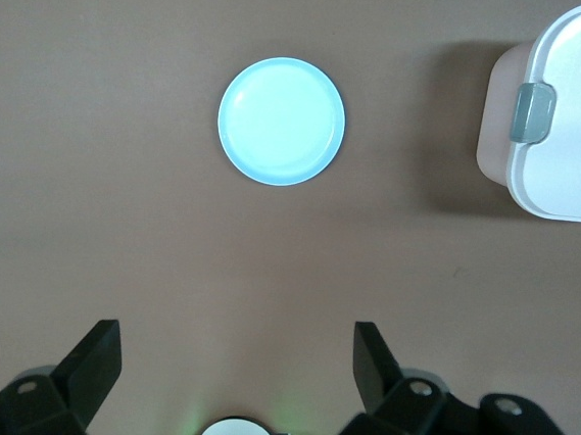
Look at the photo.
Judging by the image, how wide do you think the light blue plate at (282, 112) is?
about 18.5 cm
